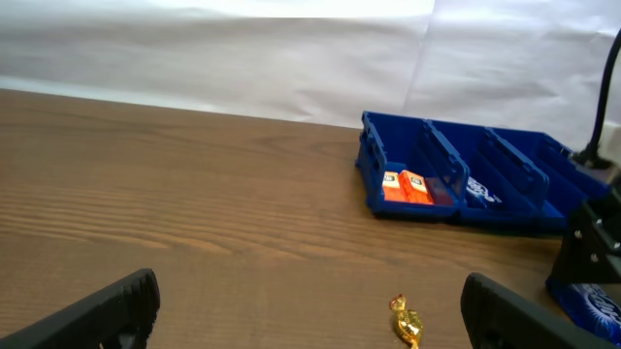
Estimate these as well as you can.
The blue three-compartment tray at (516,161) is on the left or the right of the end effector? Right.
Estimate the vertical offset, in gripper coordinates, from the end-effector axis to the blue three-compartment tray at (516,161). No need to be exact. Down by 9 cm.
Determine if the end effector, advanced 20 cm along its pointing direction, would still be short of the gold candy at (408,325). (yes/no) No.
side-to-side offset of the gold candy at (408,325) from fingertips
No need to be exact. Right by 8 cm.
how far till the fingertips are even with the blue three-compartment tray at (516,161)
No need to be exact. 31 cm.
